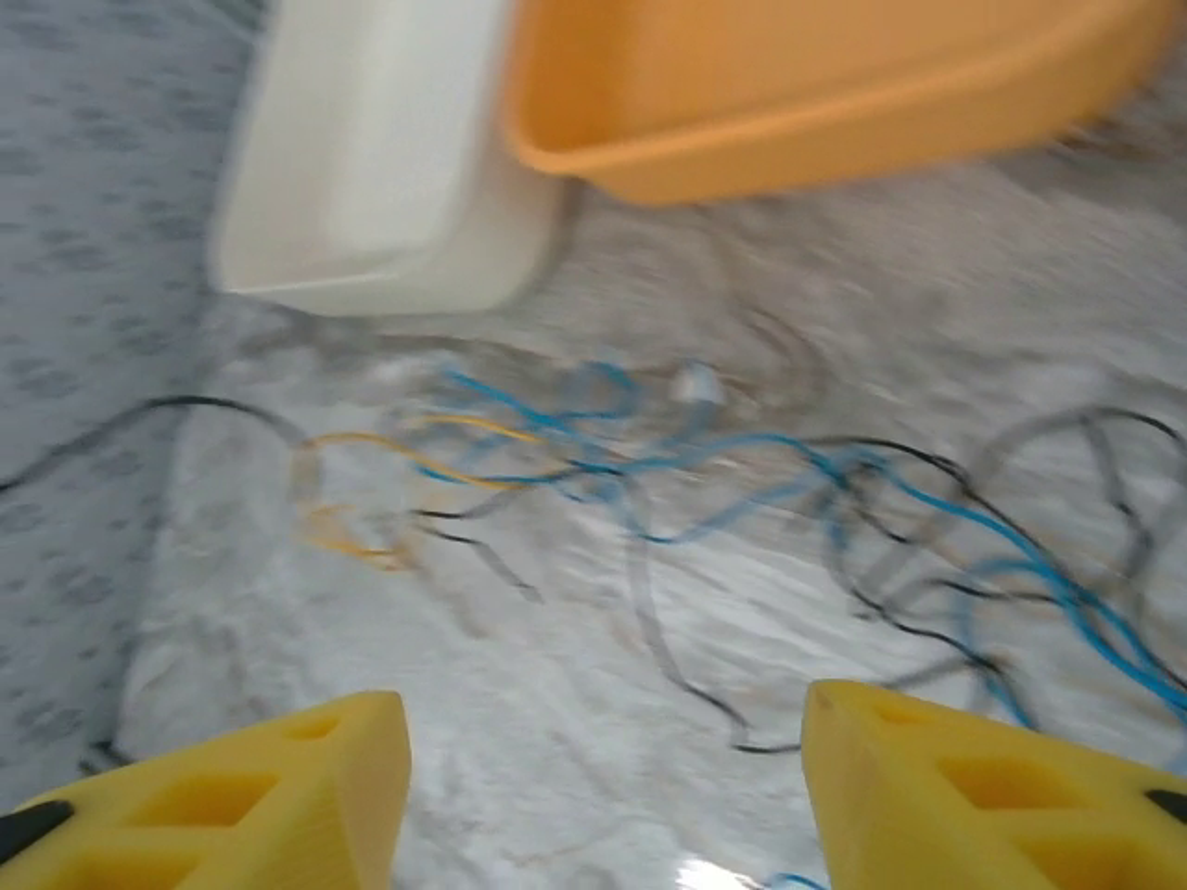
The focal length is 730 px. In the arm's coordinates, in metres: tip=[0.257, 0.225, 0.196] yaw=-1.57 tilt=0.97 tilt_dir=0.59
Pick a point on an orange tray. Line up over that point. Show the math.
Orange tray: pixel (661, 101)
Spot straight below the gripper: (963, 688)
Gap right in the image ≈ -0.089 m
Gap up in the image ≈ 0.271 m
Image right, in the arm's axes = (cos(yaw), sin(yaw)) = (cos(-1.57), sin(-1.57)) = (0.001, -1.000)
Image up, in the arm's axes = (-sin(yaw), cos(yaw)) = (1.000, 0.001)
Move = gap right × image right + gap up × image up = -0.089 × (0.001, -1.000) + 0.271 × (1.000, 0.001) = (0.271, 0.089) m
Goal = tip + move = (0.257, 0.225) + (0.271, 0.089) = (0.528, 0.314) m
Distance to move = √(0.271² + 0.089²) = 0.285 m
Lined up already (within 0.02 m)? 0.285 ≥ 0.02, so no
